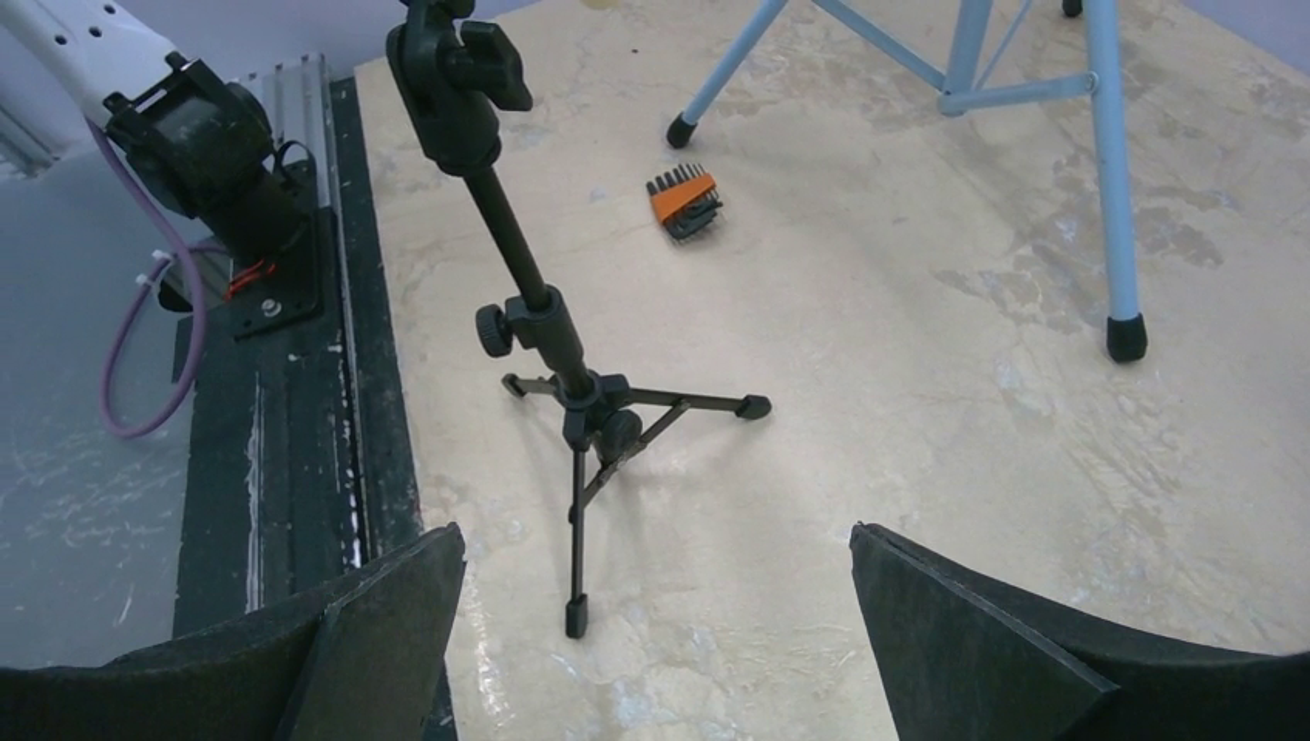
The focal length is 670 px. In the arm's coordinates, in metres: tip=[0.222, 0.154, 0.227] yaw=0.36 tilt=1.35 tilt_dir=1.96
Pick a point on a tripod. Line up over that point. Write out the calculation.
Tripod: pixel (456, 77)
Going straight down, the gripper lands at: (728, 707)
Error right in the image ≈ -0.045 m
Error up in the image ≈ 0.115 m
Image right, in the arm's axes = (cos(yaw), sin(yaw)) = (cos(0.36), sin(0.36)) = (0.936, 0.352)
Image up, in the arm's axes = (-sin(yaw), cos(yaw)) = (-0.352, 0.936)
Move = error right × image right + error up × image up = -0.045 × (0.936, 0.352) + 0.115 × (-0.352, 0.936) = (-0.083, 0.092) m
Goal = tip + move = (0.222, 0.154) + (-0.083, 0.092) = (0.139, 0.246) m
Distance to move = √((-0.083)² + 0.092²) = 0.124 m
Lined up to begin with (within 0.02 m)? 0.124 ≥ 0.02, so no
